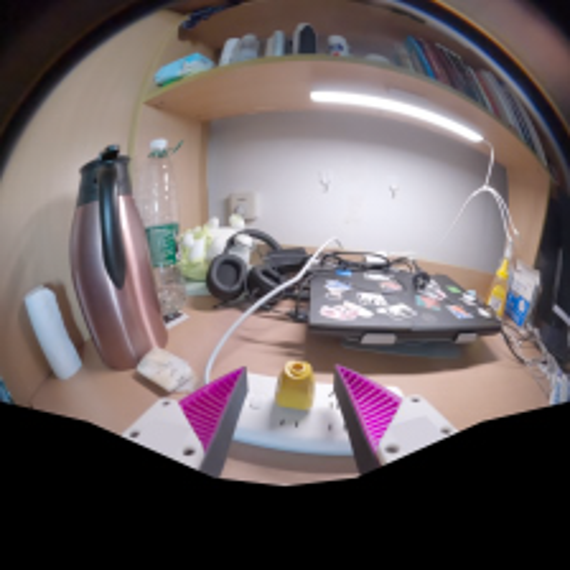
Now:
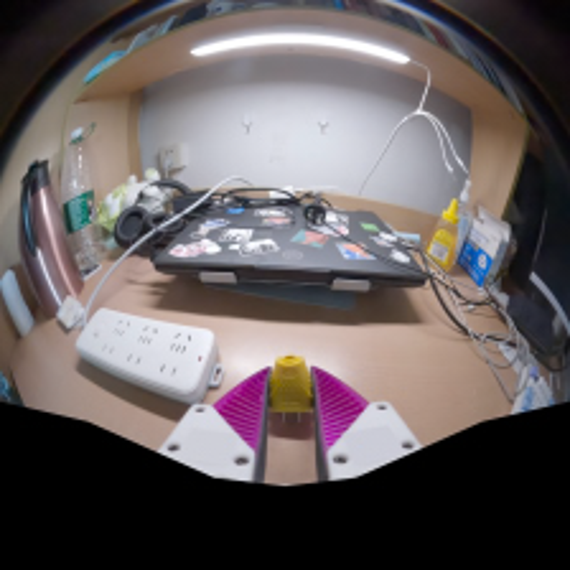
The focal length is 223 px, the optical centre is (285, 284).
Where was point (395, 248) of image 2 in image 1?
[477, 305]
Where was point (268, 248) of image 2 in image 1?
[408, 312]
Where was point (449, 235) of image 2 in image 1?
[502, 289]
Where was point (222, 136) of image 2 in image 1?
[299, 191]
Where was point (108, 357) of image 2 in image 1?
[295, 432]
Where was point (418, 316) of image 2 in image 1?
[493, 356]
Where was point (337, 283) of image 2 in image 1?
[460, 338]
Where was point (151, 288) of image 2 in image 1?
[282, 349]
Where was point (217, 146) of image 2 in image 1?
[294, 201]
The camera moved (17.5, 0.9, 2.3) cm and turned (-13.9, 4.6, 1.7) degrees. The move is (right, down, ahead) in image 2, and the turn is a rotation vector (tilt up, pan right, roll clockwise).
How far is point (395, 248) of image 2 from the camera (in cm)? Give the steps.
In image 1: (477, 305)
Lens distortion: too large to triangulate
Depth by eye: about 30.4 cm
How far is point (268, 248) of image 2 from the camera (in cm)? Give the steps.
In image 1: (408, 312)
Lens distortion: too large to triangulate
Depth by eye: about 27.8 cm
